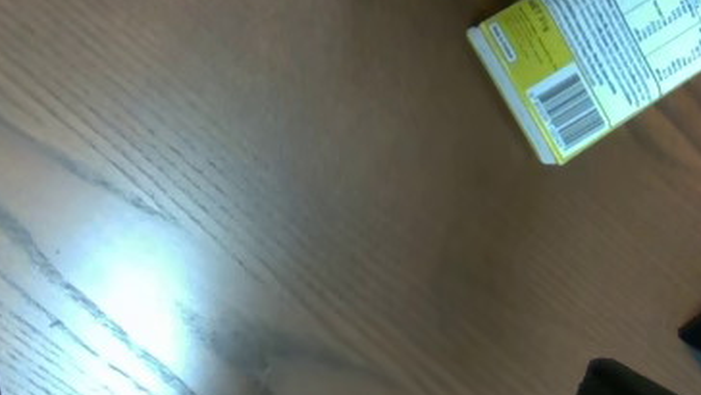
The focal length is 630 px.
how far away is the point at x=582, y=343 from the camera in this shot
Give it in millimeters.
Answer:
364 millimeters.
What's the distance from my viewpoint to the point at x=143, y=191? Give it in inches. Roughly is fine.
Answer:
13 inches.
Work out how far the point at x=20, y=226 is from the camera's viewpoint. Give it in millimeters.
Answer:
315 millimeters.
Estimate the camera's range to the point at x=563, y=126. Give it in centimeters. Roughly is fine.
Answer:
31 centimeters.
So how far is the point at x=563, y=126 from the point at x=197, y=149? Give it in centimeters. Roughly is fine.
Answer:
18 centimeters.
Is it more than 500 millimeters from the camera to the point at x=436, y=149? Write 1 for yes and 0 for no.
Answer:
0
